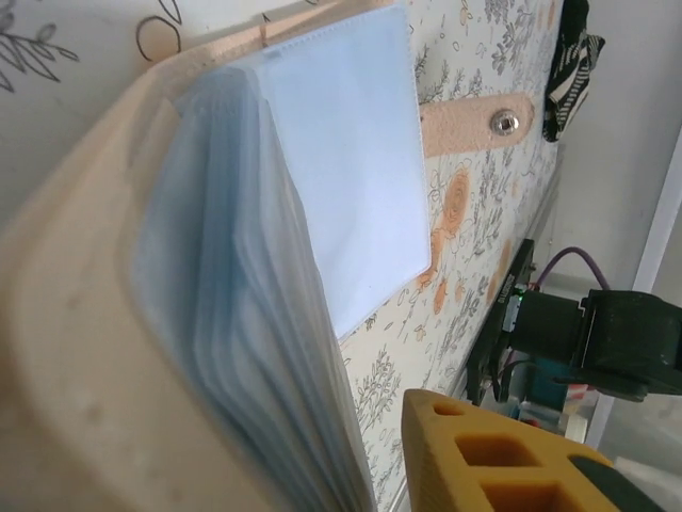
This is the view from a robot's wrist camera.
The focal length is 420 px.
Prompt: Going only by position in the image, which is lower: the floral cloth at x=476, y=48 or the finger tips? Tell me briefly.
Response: The finger tips are lower in the image.

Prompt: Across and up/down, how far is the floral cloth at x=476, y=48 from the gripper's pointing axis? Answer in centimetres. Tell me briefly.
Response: It's 6.9 cm to the right and 7.6 cm up.

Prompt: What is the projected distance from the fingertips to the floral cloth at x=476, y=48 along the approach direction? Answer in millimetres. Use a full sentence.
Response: Projected onto the approach axis, the distance from the fingertips to the floral cloth at x=476, y=48 comes to 172 mm.

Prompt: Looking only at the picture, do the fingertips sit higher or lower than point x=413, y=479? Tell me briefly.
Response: The fingertips are higher in the picture.

